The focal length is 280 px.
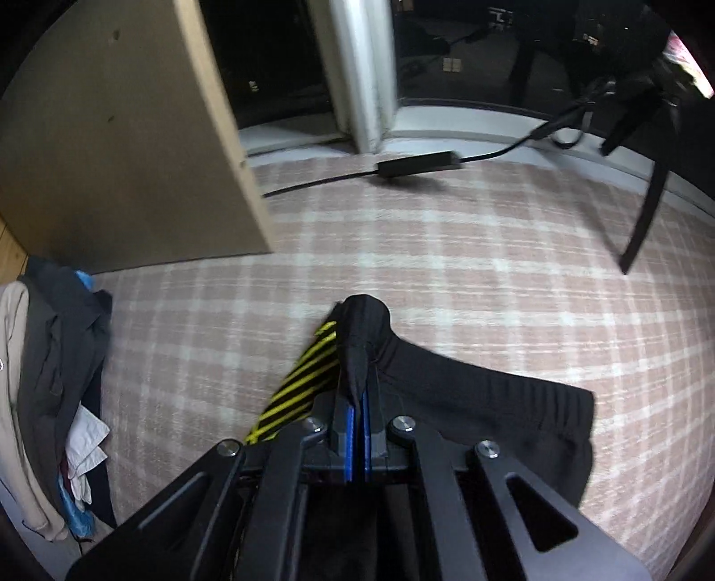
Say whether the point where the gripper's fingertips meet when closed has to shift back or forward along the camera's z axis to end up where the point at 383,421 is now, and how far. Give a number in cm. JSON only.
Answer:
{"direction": "back", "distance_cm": 4.9}

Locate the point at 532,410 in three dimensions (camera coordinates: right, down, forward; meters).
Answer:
(0.112, 0.074, 0.142)

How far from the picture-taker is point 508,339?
16.4 centimetres

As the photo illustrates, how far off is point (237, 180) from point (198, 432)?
0.605ft

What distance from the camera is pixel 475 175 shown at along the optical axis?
0.717 ft

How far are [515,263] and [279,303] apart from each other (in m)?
0.179

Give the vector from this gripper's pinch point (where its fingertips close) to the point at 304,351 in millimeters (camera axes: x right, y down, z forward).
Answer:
(-38, -1, 47)

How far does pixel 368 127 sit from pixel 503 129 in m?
0.149

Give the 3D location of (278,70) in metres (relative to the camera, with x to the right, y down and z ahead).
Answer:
(-0.079, -0.220, 0.189)

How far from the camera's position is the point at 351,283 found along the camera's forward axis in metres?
0.194

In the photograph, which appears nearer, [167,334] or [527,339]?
[527,339]

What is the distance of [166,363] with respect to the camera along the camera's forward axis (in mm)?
189

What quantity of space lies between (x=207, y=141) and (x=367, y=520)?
0.824 feet

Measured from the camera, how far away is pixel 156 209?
6.70 inches

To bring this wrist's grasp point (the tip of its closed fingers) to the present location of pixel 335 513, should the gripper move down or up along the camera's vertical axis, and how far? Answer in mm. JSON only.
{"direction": "down", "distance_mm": 95}

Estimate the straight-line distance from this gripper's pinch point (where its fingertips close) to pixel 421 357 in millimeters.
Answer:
50

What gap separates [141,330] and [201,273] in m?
0.090

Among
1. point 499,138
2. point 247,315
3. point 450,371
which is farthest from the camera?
point 499,138

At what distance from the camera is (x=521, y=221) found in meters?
0.195

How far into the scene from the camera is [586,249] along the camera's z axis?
17.8cm

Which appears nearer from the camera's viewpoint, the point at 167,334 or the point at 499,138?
the point at 167,334

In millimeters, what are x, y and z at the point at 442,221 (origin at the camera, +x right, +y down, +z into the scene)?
(65, -60, 203)

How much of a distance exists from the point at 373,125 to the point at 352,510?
0.986 ft

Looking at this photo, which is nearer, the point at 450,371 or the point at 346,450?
the point at 346,450

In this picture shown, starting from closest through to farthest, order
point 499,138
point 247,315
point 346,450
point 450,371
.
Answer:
point 346,450 → point 450,371 → point 247,315 → point 499,138

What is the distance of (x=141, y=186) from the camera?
0.490 feet

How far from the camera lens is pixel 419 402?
0.155 m
